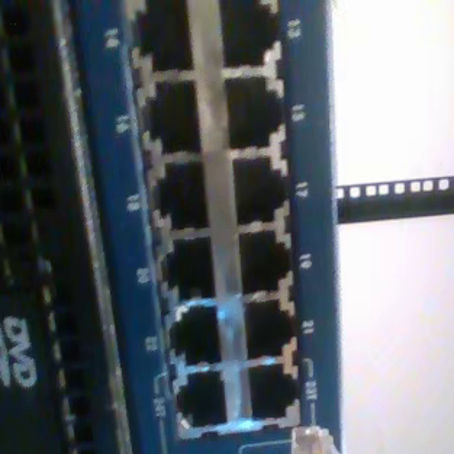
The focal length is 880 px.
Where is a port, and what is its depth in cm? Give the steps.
Position in the image: (193, 334)
Edge pixels: (191, 308), (197, 363)
Size in the image = √((197 - 191)² + (363 - 308)²) = 55 px
Real size ≈ 1.2 cm
Distance = focal length × real size / size in the image = 880 × 1.2 / 55 = 19.2 cm
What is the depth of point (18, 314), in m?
0.16
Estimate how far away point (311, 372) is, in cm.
18.2
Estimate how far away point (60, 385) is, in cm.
16.3
